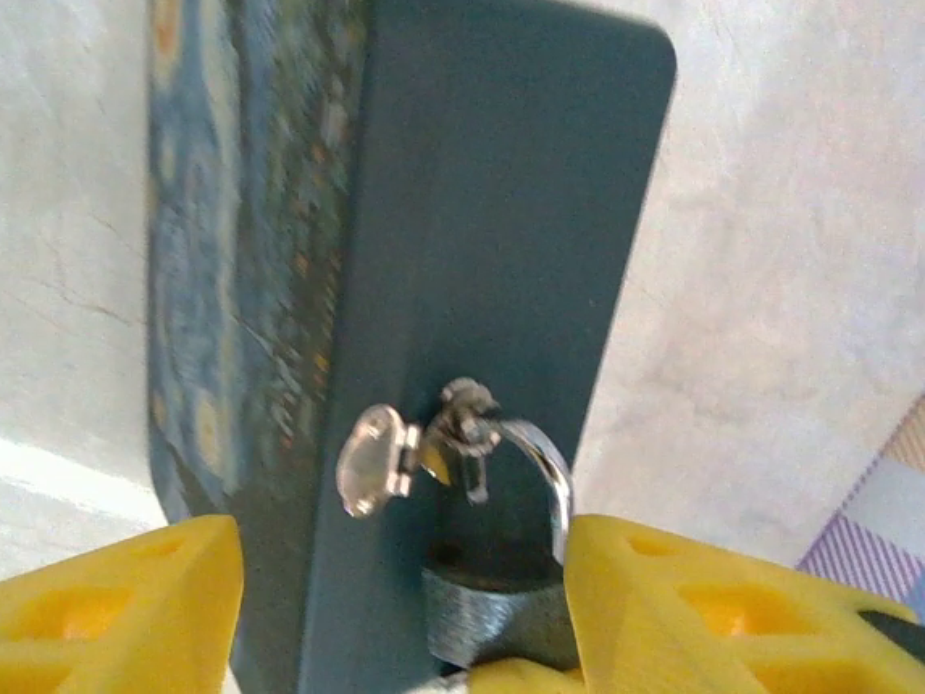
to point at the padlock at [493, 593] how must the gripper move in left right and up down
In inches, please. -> right: 0.7 and down: 1.2
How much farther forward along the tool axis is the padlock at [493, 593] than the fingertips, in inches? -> 0.7
